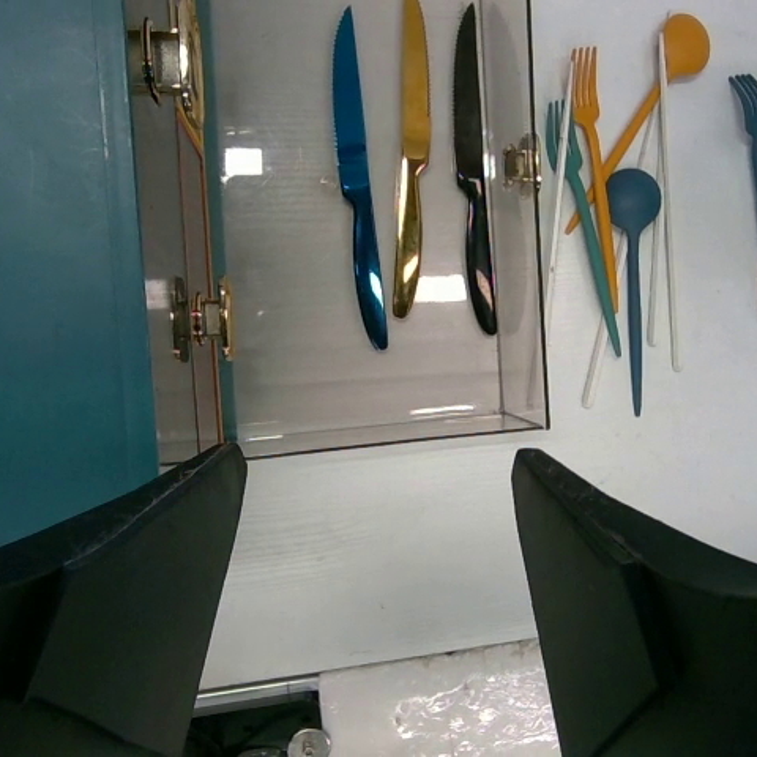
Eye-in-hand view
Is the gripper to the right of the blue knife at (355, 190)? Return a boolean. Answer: true
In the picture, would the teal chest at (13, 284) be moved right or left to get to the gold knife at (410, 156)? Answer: right
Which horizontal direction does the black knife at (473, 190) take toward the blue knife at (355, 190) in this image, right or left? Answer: left
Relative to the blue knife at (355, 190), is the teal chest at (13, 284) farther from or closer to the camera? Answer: closer
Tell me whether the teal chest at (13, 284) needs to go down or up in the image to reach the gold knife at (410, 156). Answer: up
